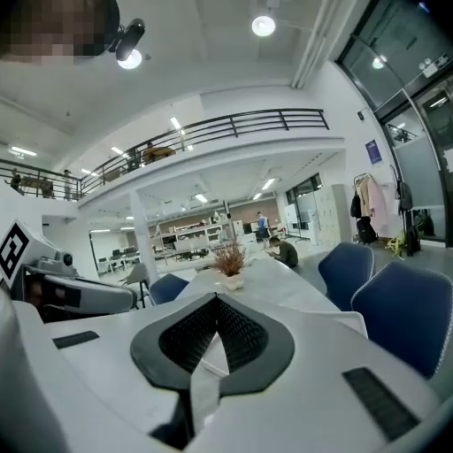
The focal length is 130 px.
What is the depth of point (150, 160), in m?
3.074
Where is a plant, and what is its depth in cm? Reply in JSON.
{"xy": [230, 258], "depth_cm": 64.1}
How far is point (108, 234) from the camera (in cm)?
573.9
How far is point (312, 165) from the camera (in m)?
3.662
